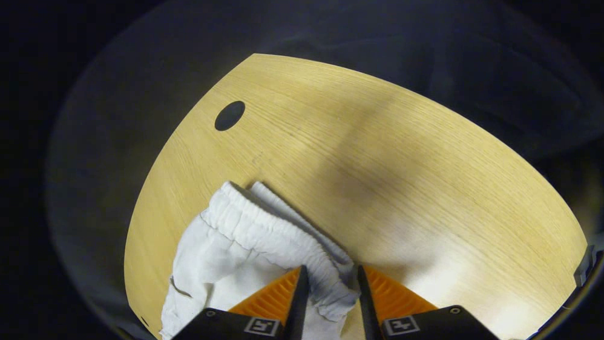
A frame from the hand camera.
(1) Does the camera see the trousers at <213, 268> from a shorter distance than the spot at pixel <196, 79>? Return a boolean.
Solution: true
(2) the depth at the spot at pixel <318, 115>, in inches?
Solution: ~7.6 in
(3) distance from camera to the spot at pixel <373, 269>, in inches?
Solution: ~4.3 in
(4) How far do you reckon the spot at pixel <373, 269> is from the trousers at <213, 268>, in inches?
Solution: ~5.1 in
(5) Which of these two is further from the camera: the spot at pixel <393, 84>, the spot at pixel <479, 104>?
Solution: the spot at pixel <479, 104>
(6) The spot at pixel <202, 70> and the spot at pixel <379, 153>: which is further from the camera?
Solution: the spot at pixel <202, 70>
